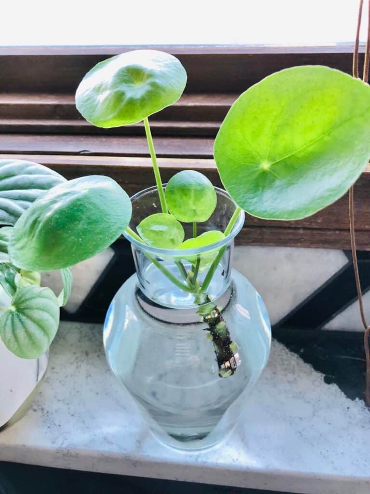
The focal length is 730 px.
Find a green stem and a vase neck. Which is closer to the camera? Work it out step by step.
Green stem: pixel (155, 166), depth ≈ 43.5 cm
Vase neck: pixel (180, 310), depth ≈ 48.7 cm
Compare the depths: 43.5 < 48.7
Answer: green stem
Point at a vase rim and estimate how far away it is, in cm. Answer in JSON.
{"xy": [189, 250], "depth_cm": 41.3}
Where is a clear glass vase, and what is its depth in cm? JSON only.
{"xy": [188, 333], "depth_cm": 49.3}
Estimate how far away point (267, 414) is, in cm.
60.6
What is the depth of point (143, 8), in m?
0.62
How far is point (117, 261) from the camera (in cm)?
63.1
